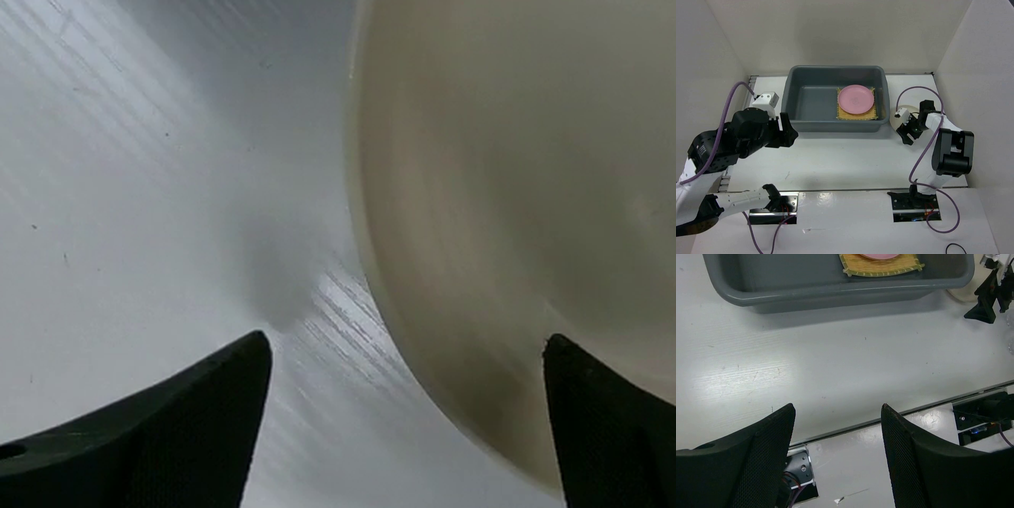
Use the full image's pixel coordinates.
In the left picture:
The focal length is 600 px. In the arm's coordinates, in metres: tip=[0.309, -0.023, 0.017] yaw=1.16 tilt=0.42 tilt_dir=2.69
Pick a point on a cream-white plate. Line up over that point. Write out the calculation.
Cream-white plate: at (613, 182)
Going straight down, the gripper lands at: (405, 346)
Gap right in the image ≈ 0.049 m
Gap up in the image ≈ 0.040 m
Image right, in the arm's axes = (cos(yaw), sin(yaw)) = (cos(1.16), sin(1.16)) = (0.399, 0.917)
Image up, in the arm's axes = (-sin(yaw), cos(yaw)) = (-0.917, 0.399)
Move = gap right × image right + gap up × image up = 0.049 × (0.399, 0.917) + 0.040 × (-0.917, 0.399) = (-0.017, 0.061) m
Target = tip + move = (0.309, -0.023) + (-0.017, 0.061) = (0.292, 0.038) m
Length of the move = √((-0.017)² + 0.061²) = 0.063 m
Lined up before moving (within 0.02 m)? 0.063 ≥ 0.02, so no
